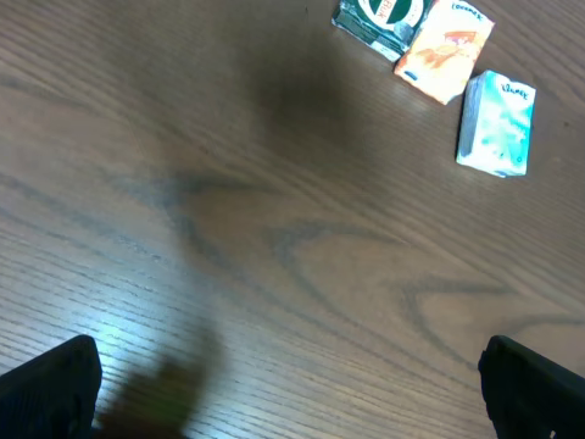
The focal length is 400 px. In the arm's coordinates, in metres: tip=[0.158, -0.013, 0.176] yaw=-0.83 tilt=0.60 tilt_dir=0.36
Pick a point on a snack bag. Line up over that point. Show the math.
Snack bag: pixel (434, 67)
Going straight down, the gripper lands at: (218, 293)
Error right in the picture ≈ 0.157 m
Error up in the picture ≈ 0.170 m
Picture right, in the arm's axes = (cos(yaw), sin(yaw)) = (cos(-0.83), sin(-0.83)) = (0.675, -0.738)
Picture up, in the arm's axes = (-sin(yaw), cos(yaw)) = (0.738, 0.675)
Move = error right × picture right + error up × picture up = 0.157 × (0.675, -0.738) + 0.170 × (0.738, 0.675) = (0.231, -0.001) m
Goal = tip + move = (0.158, -0.013) + (0.231, -0.001) = (0.389, -0.014) m
Length of the move = √(0.231² + (-0.001)²) = 0.231 m
Lined up before the move (within 0.02 m)? 0.231 ≥ 0.02, so no
